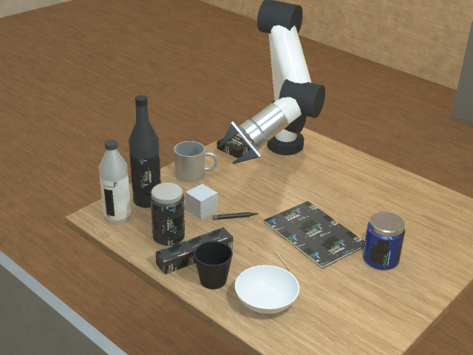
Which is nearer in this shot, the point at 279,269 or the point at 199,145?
the point at 279,269

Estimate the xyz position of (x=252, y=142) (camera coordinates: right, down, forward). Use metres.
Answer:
(0.039, -0.086, 1.632)

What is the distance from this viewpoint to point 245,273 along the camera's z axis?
4.855 ft

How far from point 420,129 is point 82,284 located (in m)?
1.93

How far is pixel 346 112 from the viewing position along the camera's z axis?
11.713 ft

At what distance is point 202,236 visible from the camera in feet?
5.21

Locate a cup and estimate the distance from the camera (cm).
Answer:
(213, 257), 152.1 cm

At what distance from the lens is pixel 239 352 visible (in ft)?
6.97

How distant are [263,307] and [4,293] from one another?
53.4 centimetres

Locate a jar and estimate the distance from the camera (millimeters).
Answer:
(383, 240), 1507 millimeters

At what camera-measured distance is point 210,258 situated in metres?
1.52

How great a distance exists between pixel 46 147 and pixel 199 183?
1.57 metres

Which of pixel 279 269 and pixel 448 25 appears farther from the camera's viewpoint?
pixel 448 25

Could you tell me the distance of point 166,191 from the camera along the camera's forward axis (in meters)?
1.57

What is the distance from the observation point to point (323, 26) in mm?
4354

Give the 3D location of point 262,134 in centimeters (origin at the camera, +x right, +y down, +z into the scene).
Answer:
(6.5, -10.6, 163.4)

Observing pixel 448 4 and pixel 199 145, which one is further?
pixel 448 4

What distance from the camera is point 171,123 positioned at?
3423mm

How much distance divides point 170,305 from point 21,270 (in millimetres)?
1158
